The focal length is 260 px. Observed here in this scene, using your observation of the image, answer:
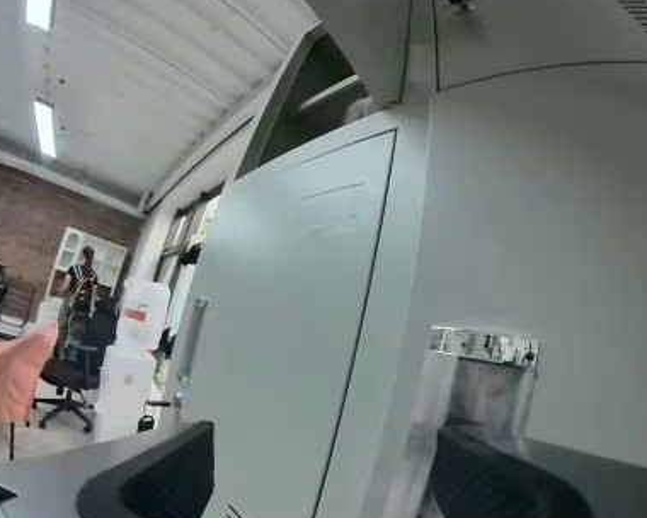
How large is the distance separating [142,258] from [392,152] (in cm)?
403.1

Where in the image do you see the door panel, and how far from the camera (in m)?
(295, 421), 0.138 m

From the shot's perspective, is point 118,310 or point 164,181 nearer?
point 118,310

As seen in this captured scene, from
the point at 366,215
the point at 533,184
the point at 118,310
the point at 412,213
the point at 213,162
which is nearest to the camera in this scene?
the point at 533,184

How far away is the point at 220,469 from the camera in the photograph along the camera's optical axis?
0.535ft

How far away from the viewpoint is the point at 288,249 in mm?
209

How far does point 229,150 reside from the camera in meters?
2.140

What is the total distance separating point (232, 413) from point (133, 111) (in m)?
3.121

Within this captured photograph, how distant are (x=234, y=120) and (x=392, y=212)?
2.205 metres

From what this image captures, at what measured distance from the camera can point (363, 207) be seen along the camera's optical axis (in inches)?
6.83

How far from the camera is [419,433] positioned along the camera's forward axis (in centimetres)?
9.2

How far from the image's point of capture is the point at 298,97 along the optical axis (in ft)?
1.531

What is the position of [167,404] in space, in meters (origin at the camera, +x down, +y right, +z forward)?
(0.161, -0.181, 0.237)

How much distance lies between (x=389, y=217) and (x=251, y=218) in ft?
0.558

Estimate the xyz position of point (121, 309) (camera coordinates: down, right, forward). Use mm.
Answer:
(272, -1267, 1343)

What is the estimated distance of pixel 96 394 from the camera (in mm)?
1485

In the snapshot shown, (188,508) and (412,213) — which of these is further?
(412,213)

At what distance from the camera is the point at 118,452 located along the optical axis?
1.67 inches
